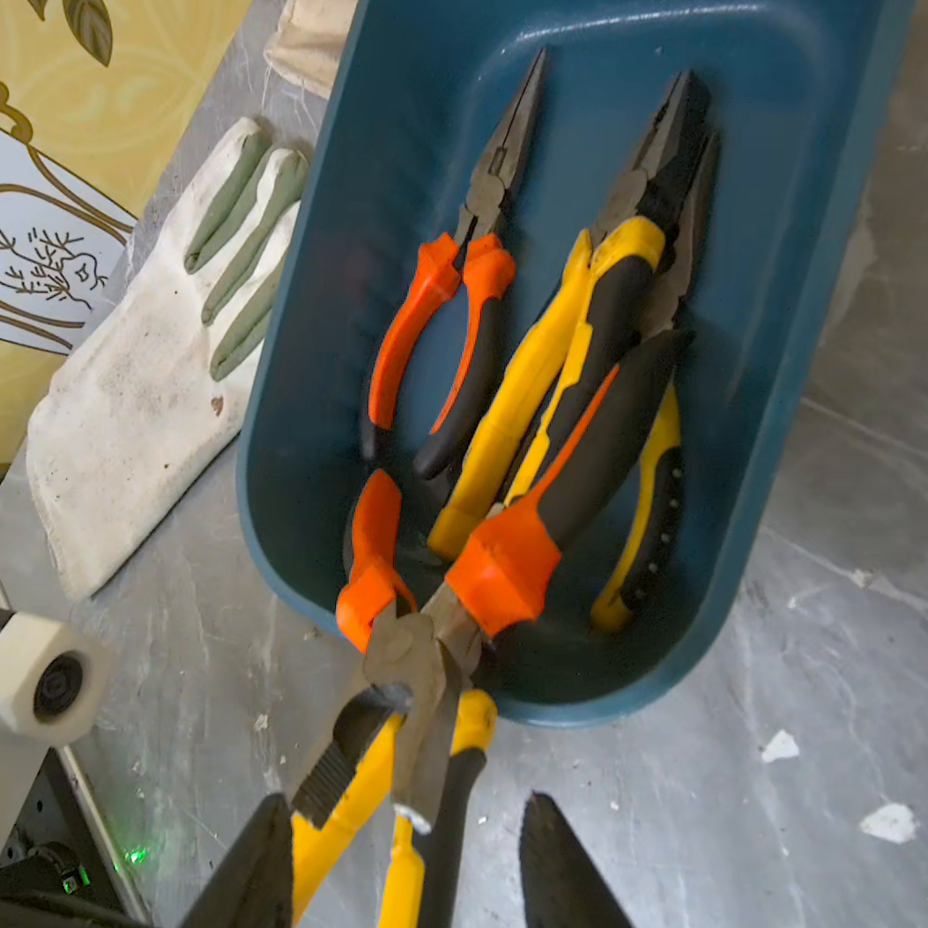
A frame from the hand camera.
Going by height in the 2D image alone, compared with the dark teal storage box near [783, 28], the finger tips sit lower.
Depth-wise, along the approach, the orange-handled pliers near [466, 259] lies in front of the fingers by 188 millimetres.
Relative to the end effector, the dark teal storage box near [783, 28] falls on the right.
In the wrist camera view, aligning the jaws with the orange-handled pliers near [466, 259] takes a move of 28 millimetres to the right and 58 millimetres up.
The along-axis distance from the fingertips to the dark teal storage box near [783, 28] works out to 176 millimetres.
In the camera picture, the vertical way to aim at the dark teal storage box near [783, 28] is up.
